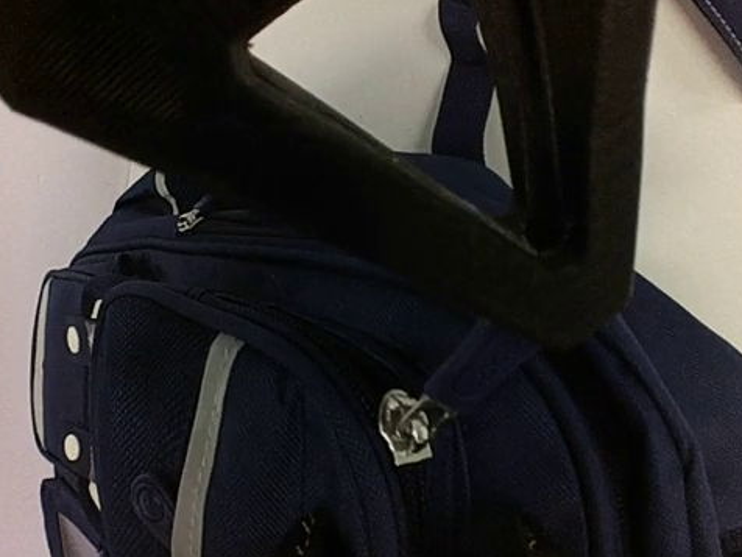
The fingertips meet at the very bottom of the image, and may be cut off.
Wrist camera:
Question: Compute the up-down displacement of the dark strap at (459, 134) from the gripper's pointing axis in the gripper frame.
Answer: Go 1.7 in up.

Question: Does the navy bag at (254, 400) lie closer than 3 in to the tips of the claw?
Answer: yep

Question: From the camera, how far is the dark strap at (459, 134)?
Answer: I'd estimate 8.2 in.

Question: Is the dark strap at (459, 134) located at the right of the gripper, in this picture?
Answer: yep

